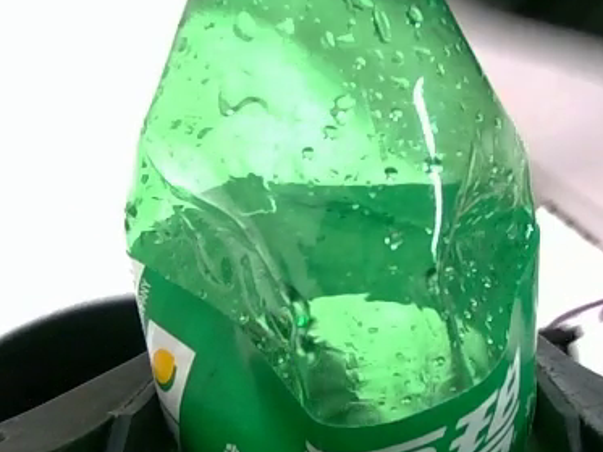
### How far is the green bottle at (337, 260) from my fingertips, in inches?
Something like 3.3 in.

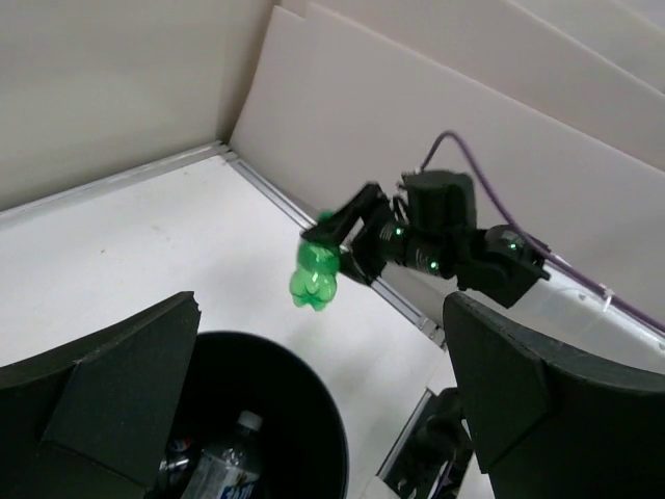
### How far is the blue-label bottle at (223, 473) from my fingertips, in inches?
Something like 15.6 in.

